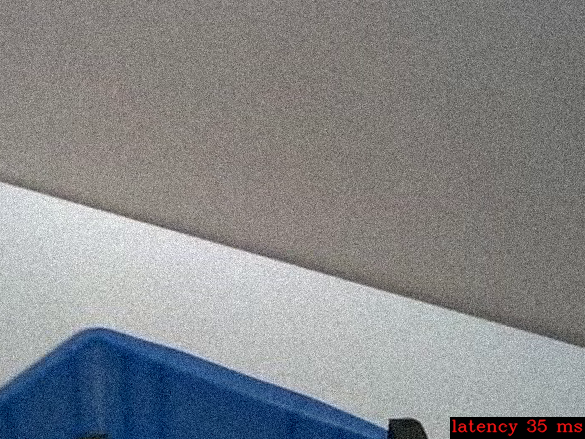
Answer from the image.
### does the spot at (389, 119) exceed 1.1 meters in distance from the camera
No.

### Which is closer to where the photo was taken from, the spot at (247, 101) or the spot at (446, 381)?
spot at (446, 381)

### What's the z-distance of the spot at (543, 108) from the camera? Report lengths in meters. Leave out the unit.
0.472

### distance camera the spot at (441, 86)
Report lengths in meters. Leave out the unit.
0.495

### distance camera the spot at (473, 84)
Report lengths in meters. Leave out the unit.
0.486

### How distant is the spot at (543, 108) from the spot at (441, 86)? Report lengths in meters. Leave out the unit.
0.071

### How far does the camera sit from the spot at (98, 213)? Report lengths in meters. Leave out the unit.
0.639

